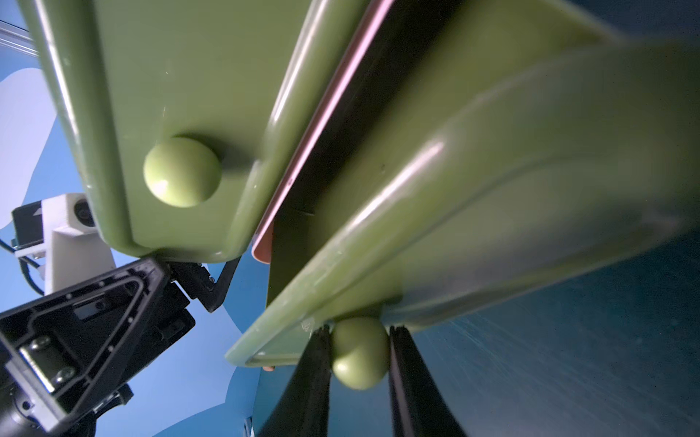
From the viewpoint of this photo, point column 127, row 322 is 141 mm away.
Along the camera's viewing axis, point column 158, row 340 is 194 mm out.
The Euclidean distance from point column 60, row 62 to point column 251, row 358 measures 119 mm.
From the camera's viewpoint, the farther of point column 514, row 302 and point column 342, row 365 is point column 514, row 302.
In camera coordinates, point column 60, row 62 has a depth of 61 mm.
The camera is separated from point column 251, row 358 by 118 mm.
